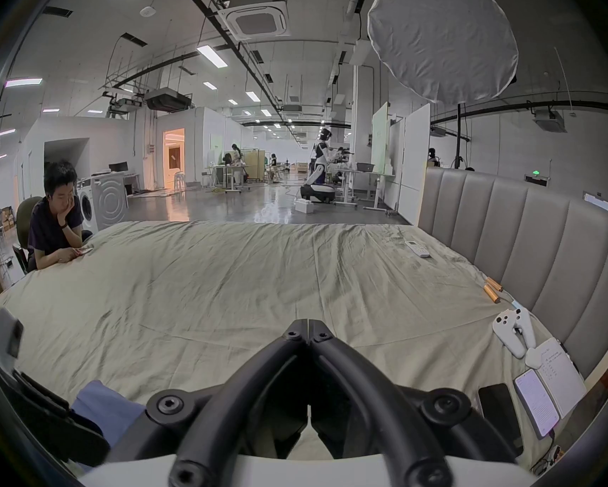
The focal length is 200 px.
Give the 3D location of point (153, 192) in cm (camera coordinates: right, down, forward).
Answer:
(-504.1, -164.2, 537.7)

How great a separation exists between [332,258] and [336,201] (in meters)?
3.672

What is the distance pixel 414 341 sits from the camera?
326 mm

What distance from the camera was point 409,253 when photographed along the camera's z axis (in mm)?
697

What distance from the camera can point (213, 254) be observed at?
0.661 meters

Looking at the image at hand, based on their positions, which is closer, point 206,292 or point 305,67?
point 206,292

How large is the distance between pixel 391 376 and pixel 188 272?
573 millimetres

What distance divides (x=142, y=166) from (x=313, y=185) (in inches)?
240.24

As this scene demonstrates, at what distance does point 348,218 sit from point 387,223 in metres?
0.620

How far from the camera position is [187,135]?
18.091 feet

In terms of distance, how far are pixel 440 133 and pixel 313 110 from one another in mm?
5539

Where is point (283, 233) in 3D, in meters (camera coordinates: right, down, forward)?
(-0.089, -0.046, 0.882)

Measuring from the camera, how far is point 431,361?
0.276 meters

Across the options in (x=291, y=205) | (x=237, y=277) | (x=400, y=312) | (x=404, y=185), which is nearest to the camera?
(x=400, y=312)

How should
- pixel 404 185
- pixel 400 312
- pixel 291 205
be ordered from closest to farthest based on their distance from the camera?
pixel 400 312 < pixel 404 185 < pixel 291 205

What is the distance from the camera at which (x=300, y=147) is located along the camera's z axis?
6.379 m

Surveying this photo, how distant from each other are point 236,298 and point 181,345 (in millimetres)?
172

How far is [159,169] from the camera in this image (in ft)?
18.699

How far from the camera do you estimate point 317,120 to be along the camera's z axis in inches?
249.54

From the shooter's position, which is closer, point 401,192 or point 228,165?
point 401,192

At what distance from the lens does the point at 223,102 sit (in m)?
5.960

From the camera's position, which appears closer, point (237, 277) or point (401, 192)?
point (237, 277)

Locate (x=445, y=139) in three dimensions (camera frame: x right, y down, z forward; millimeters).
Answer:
(6052, -4416, 6428)
